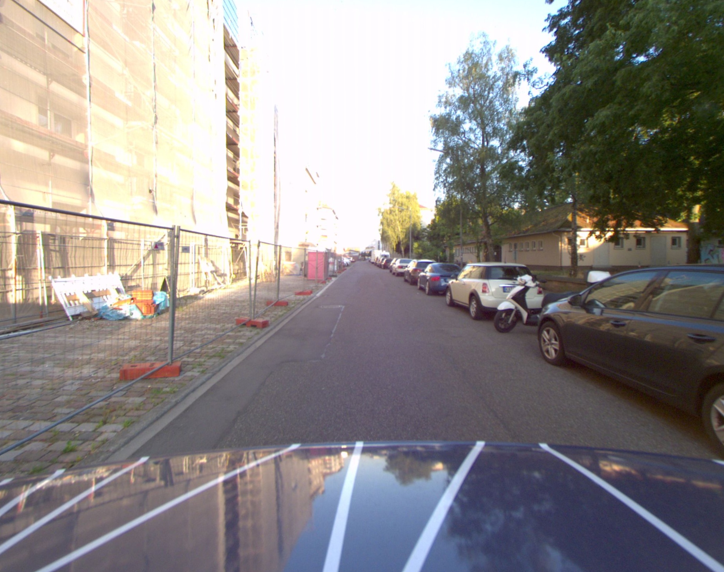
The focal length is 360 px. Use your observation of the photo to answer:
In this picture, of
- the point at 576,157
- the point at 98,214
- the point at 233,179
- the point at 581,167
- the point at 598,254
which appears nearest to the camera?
the point at 576,157

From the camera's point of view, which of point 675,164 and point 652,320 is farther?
point 675,164

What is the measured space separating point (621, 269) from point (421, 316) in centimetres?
2422

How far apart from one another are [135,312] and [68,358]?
2796 mm

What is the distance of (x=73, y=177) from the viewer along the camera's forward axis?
35.2ft

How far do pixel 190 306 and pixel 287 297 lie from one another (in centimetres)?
415

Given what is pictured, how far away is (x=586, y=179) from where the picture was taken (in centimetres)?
806

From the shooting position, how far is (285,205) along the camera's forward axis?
33914 mm

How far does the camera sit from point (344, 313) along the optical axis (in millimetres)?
11010

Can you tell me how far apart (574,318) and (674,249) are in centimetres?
3029

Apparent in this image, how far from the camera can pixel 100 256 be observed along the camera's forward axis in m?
11.9

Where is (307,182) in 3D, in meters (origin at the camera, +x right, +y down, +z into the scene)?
(-7.77, -14.80, 50.12)

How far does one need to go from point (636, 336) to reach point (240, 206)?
85.1ft

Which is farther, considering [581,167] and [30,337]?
[581,167]

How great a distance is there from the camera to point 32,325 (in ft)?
26.7

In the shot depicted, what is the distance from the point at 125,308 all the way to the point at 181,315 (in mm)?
1652

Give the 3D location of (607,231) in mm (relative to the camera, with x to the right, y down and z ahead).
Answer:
(8557, -1906, 12393)

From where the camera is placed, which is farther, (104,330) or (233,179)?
(233,179)

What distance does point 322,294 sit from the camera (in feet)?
55.5

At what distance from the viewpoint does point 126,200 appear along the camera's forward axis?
509 inches

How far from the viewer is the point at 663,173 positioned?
845 cm

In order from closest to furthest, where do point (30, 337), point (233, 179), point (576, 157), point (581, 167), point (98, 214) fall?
point (30, 337) < point (576, 157) < point (581, 167) < point (98, 214) < point (233, 179)

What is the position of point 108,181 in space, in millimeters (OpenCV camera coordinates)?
(-8822, -3640, 12181)
